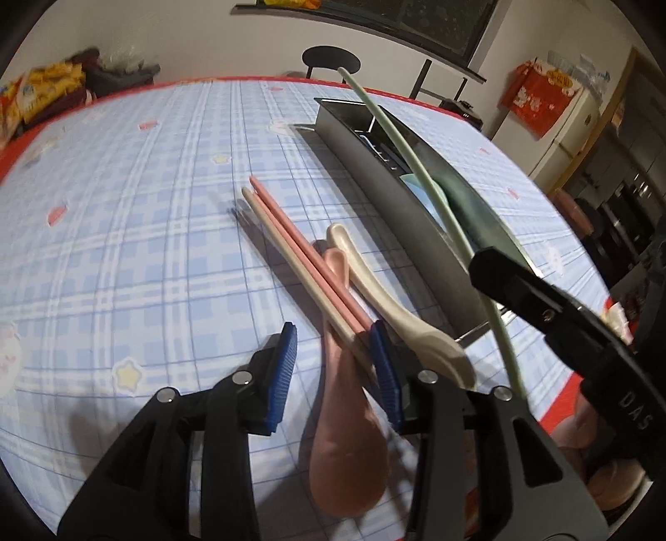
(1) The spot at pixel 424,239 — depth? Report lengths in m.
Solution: 0.167 m
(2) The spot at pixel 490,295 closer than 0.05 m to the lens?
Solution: no
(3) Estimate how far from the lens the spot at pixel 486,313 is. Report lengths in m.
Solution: 0.097 m
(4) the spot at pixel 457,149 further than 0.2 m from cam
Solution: yes
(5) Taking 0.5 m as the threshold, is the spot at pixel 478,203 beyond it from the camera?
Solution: no
